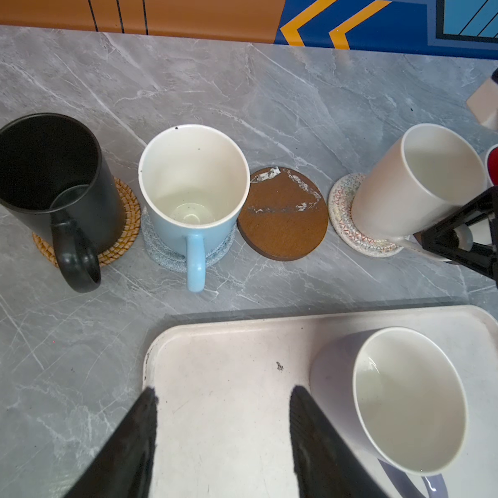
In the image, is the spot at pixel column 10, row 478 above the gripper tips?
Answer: nope
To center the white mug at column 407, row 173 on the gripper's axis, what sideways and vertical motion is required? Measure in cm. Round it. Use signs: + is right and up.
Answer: [16, 3]
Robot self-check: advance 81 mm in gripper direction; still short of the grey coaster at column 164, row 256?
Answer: yep
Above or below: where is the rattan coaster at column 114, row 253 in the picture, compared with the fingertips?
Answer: above
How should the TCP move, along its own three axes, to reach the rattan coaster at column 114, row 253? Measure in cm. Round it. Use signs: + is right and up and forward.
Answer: [-11, -5, 19]
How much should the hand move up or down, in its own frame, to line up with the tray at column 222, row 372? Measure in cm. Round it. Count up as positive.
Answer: -13
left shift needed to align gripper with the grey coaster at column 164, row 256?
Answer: yep
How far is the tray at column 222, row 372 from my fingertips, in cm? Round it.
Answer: 18
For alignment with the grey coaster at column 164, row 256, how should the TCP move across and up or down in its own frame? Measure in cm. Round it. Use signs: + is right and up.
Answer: [-6, -5]
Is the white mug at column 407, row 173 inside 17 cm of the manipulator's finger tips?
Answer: nope
